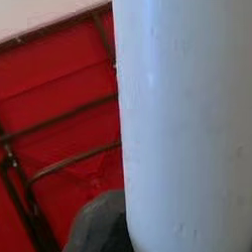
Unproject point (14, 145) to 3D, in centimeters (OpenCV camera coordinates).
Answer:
(-28.2, 5.1, 104.7)

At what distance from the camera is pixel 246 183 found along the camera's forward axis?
0.062 metres

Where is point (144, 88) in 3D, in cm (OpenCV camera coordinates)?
(0.3, -0.6, 6.2)

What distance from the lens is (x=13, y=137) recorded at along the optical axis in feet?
3.422

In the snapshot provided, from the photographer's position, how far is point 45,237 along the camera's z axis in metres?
1.069

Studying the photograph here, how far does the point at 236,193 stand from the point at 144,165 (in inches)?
0.58

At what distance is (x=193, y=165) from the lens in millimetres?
60

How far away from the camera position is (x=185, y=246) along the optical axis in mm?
62

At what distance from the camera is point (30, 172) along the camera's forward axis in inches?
41.75

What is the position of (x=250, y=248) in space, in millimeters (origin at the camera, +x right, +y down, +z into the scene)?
(20, 20, 65)

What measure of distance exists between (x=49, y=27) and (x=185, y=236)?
3.278 ft

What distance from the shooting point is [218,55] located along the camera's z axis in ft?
0.194

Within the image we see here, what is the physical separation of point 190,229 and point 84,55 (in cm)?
100.0

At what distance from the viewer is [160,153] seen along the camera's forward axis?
0.201 ft

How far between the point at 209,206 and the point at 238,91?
1.8 cm

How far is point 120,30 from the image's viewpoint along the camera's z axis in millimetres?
65
